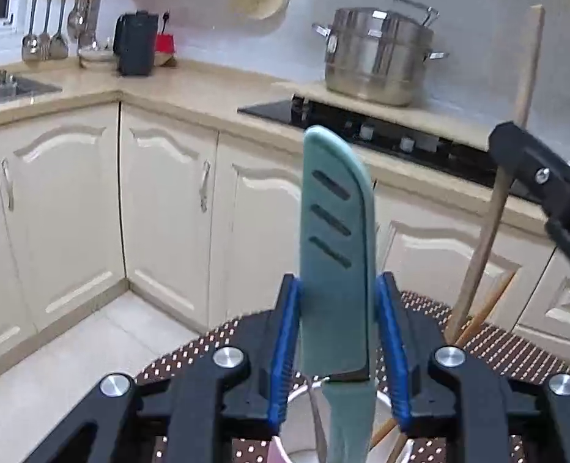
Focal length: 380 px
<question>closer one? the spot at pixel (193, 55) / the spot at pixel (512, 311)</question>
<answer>the spot at pixel (512, 311)</answer>
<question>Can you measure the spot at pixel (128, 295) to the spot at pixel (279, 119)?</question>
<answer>approx. 92.1 centimetres</answer>
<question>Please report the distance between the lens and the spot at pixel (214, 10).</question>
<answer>approx. 136.2 centimetres</answer>
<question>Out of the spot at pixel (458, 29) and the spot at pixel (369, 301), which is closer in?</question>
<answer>the spot at pixel (369, 301)</answer>
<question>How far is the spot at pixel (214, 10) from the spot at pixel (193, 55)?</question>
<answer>approx. 22.3 centimetres</answer>
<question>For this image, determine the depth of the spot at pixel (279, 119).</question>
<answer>approx. 89.2 centimetres</answer>
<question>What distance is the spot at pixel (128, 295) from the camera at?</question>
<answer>approx. 136.1 centimetres</answer>
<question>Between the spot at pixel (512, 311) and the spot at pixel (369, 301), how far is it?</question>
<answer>approx. 76.4 centimetres</answer>
